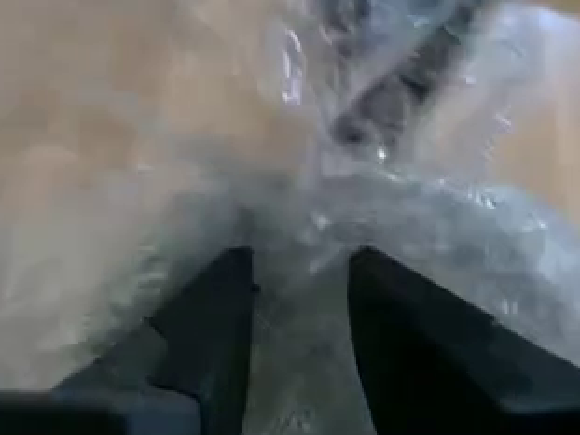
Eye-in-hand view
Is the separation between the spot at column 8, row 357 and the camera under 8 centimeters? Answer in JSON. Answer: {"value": false}
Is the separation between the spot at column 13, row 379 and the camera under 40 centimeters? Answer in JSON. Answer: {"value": true}
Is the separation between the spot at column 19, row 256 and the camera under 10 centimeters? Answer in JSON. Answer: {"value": false}
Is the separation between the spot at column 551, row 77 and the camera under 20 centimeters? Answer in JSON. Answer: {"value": false}
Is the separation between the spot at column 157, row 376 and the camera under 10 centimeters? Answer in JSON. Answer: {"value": true}
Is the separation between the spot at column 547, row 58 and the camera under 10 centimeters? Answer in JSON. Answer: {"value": false}
